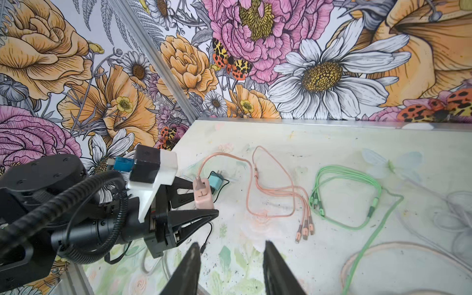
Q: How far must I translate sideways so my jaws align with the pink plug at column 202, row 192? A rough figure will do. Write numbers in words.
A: four centimetres to the left
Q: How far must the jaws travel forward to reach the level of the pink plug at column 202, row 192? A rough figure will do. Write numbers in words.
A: fourteen centimetres
